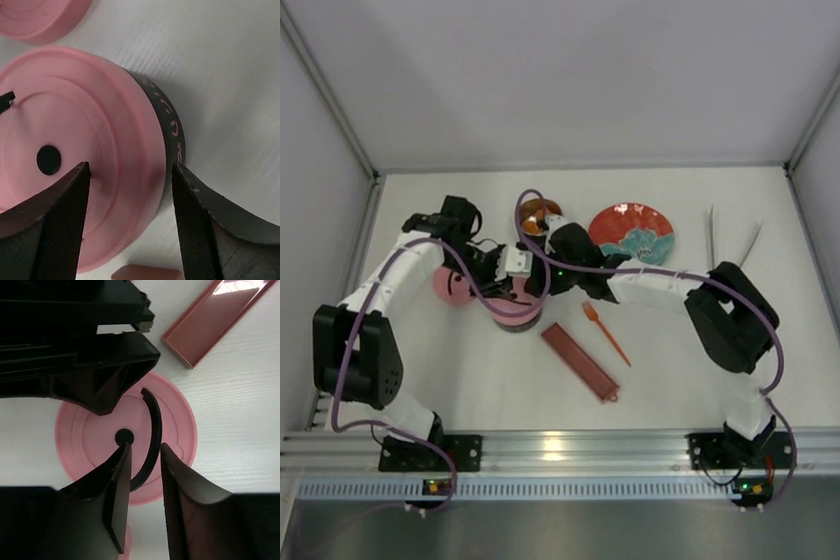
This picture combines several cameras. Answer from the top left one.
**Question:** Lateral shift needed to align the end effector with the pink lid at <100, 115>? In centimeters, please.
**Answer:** Left: 1.4 cm.

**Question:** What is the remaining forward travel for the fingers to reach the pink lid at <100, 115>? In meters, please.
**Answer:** 0.016 m.

